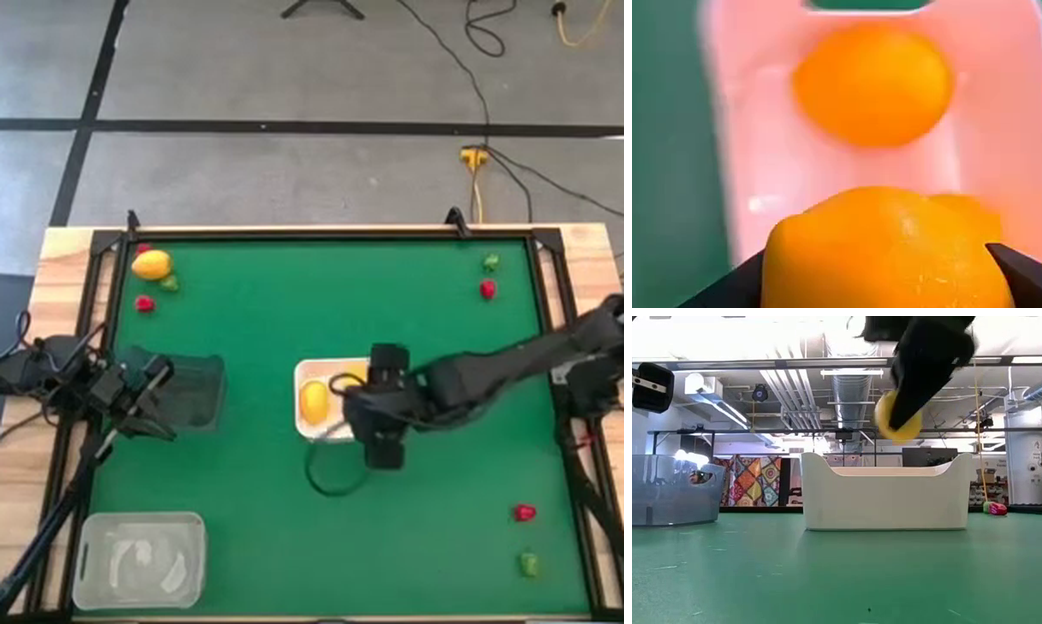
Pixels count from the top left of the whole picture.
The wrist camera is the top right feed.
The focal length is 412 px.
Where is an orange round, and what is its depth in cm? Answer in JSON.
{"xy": [871, 84], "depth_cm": 18.8}
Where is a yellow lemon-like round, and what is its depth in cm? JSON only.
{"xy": [889, 307], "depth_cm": 7.3}
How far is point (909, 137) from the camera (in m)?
0.209
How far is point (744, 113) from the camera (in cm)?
21.4
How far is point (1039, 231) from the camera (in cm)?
18.5
